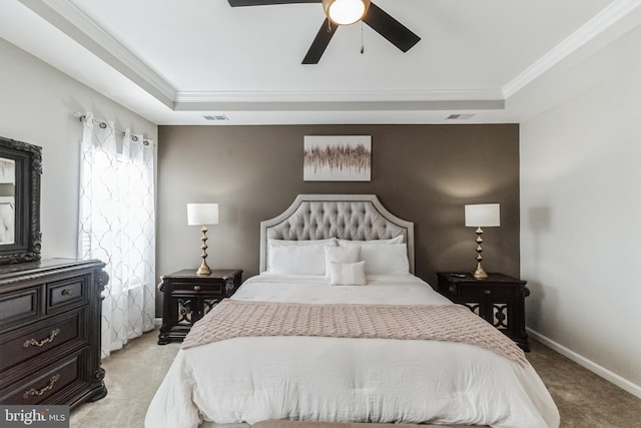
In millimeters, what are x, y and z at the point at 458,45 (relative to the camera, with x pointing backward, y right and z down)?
(-2471, 1104, -1349)

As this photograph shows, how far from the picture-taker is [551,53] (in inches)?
102

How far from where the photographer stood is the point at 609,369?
2650 mm

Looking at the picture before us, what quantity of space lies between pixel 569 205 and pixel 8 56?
4.90 meters

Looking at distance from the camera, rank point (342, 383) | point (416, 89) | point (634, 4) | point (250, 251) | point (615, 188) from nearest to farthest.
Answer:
point (342, 383)
point (634, 4)
point (615, 188)
point (416, 89)
point (250, 251)

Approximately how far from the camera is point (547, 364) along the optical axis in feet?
9.65

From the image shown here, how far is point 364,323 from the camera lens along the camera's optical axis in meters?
1.90

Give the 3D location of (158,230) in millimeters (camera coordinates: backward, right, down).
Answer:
(-3963, -2080, 206)

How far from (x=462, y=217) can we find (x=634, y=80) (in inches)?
75.9

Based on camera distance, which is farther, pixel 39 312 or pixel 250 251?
pixel 250 251

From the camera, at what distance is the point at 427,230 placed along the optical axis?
12.7ft

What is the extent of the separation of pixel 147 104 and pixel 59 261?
182 centimetres

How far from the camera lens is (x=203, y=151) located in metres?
3.96

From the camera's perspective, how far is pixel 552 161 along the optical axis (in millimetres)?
3340

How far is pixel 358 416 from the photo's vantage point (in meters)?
1.55

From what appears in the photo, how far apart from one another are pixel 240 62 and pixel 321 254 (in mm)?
2037

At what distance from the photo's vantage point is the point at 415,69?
2.88 metres

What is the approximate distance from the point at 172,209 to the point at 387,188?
9.06 feet

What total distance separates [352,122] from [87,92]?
275 cm

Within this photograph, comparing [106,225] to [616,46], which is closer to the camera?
[616,46]

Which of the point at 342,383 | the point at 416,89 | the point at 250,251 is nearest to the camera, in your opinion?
the point at 342,383

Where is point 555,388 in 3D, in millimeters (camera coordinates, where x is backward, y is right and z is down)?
(-2506, 1910, 1417)

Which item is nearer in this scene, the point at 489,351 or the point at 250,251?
the point at 489,351
